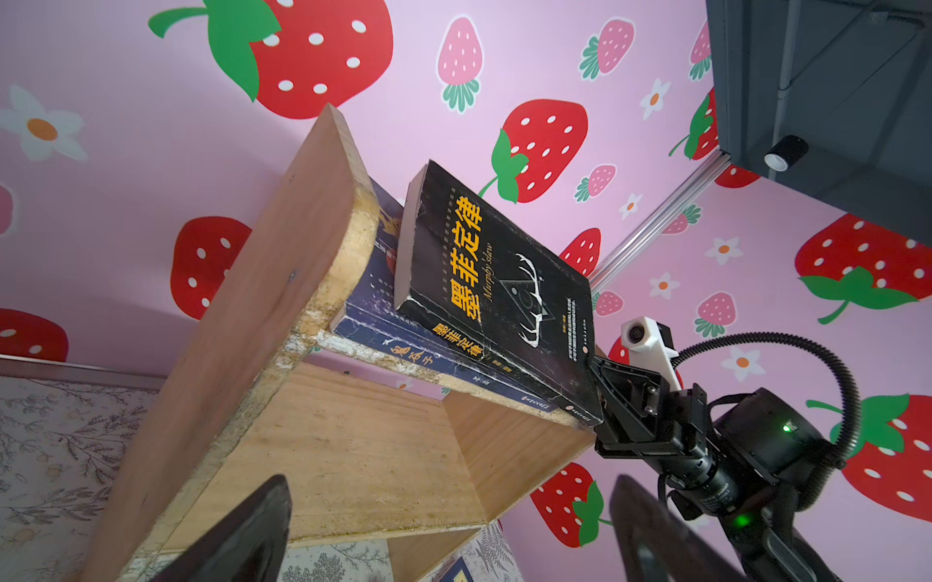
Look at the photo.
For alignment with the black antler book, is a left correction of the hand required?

Nope

